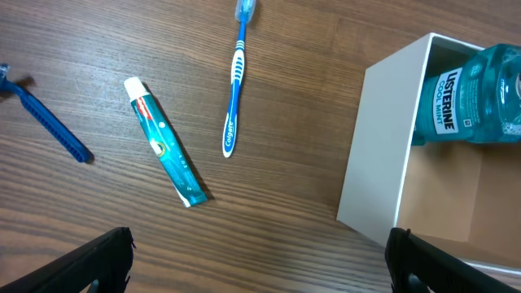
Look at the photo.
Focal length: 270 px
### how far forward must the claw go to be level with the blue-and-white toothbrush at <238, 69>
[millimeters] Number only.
220

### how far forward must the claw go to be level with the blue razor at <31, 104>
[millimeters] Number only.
179

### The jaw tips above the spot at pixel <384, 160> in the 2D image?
no

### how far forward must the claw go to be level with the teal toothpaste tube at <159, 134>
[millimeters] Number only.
172

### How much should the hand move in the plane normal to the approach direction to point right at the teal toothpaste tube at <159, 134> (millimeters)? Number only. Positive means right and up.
-100, -33

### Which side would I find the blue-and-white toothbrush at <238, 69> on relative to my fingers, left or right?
left

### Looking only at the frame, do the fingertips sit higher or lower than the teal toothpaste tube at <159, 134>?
lower

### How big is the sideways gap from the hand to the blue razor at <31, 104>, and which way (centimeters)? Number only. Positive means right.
-22.6

